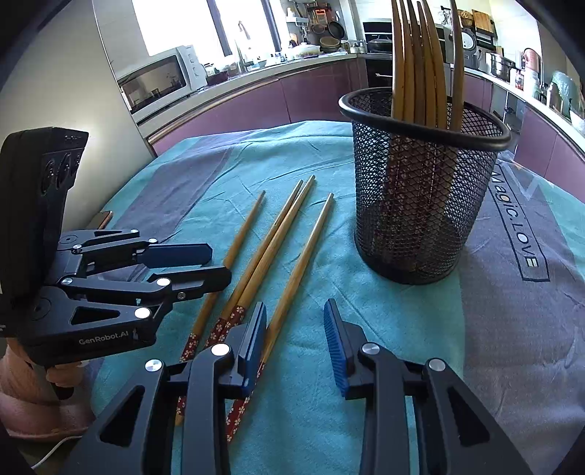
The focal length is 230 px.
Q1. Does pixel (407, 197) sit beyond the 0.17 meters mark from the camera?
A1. no

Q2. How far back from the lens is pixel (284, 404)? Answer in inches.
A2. 3.6 inches

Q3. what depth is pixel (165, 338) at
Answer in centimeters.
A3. 12.3 centimeters

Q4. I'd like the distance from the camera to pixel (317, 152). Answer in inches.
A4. 8.7 inches

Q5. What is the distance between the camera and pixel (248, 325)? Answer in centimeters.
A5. 9.4 centimeters

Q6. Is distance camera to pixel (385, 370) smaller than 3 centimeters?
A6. no

